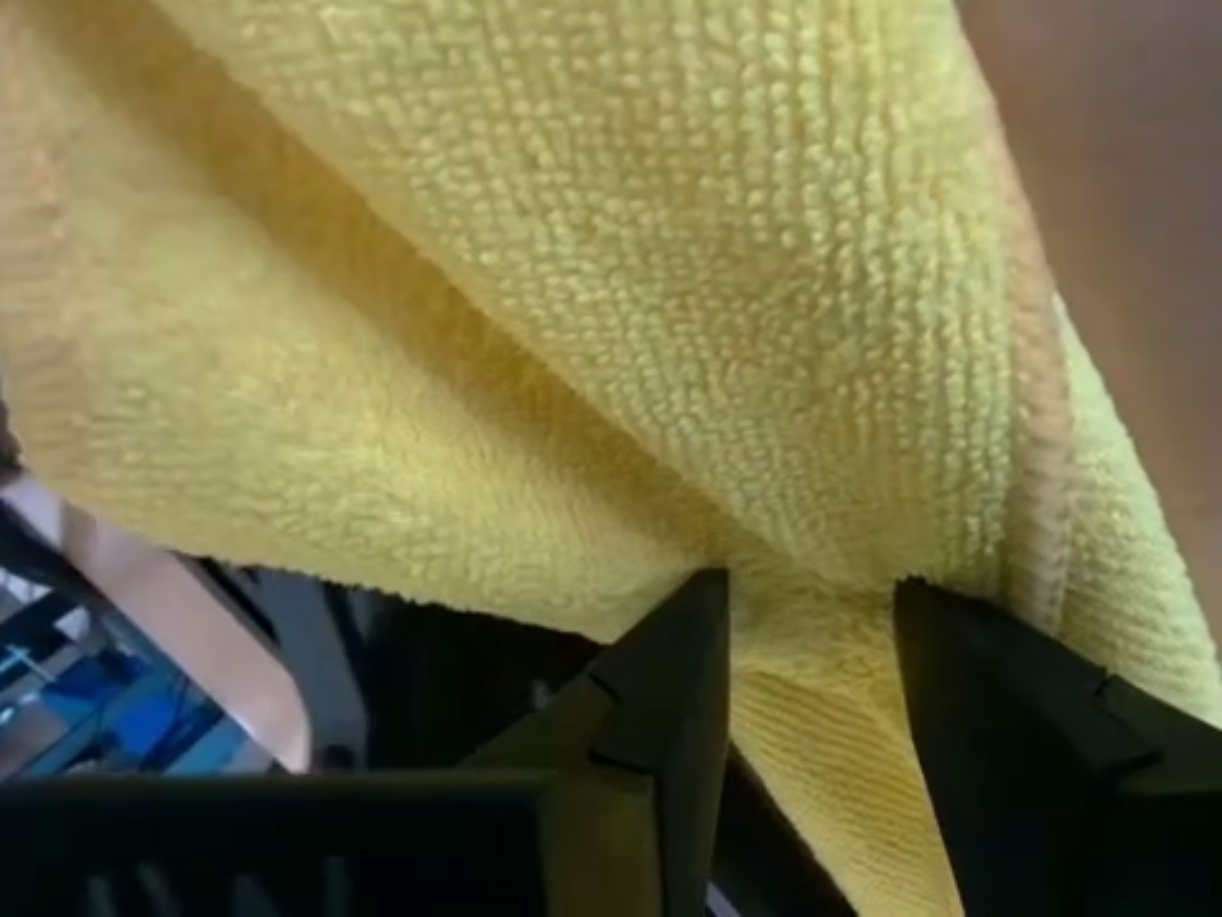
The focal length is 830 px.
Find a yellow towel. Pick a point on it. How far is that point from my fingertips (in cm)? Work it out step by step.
Where the fingertips would meet: pixel (804, 610), depth ≈ 11.0 cm
Yellow towel: pixel (520, 301), depth ≈ 8.7 cm
Ahead = object depth − fingertip depth = 8.7 − 11.0 = -2.3 cm
Right of the fingertips ≈ -3.2 cm
Down from the fingertips ≈ -3.6 cm
Distance = √(ahead² + right² + down²) = √((-2.3)² + (-3.2)² + (-3.6)²) = 5.3 cm
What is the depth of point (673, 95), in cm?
7.2
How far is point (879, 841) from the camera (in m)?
0.117
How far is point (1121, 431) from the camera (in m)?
0.084
